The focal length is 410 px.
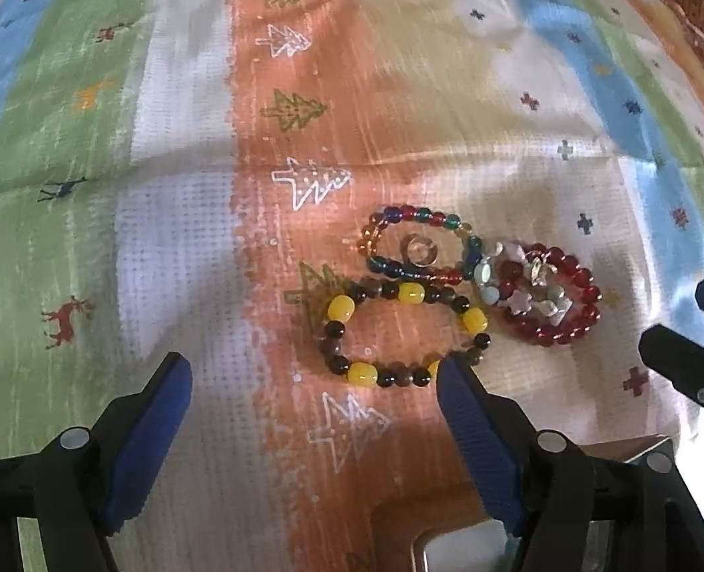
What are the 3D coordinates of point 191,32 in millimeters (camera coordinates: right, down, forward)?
(-118, -191, 248)

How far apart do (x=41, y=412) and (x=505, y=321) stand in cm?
25.6

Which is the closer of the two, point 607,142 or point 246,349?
point 246,349

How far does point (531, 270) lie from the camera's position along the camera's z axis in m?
0.226

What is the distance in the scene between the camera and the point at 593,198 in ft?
0.857

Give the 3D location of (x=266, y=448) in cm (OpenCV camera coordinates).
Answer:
(-3.7, 7.4, 17.2)

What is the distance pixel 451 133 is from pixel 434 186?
4.6cm

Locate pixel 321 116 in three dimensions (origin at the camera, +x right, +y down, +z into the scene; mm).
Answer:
(-18, -108, 246)

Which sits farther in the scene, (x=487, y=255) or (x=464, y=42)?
(x=464, y=42)

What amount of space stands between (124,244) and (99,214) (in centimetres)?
2.3

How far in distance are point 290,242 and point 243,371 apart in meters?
0.072

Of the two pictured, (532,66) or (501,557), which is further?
(532,66)

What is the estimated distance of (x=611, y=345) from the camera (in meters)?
0.227

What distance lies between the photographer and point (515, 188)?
0.832ft

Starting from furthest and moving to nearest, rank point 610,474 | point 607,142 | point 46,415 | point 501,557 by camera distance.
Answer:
point 607,142 → point 501,557 → point 46,415 → point 610,474

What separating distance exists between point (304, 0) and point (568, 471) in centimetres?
35.9

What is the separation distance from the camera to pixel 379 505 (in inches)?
7.07

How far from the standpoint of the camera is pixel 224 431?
0.559 ft

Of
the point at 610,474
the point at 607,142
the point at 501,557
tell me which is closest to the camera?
the point at 610,474

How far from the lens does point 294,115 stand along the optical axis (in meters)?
0.243

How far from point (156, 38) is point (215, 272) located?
0.201 m

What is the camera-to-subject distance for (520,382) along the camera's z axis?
21.5 cm

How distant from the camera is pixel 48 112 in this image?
0.677 ft
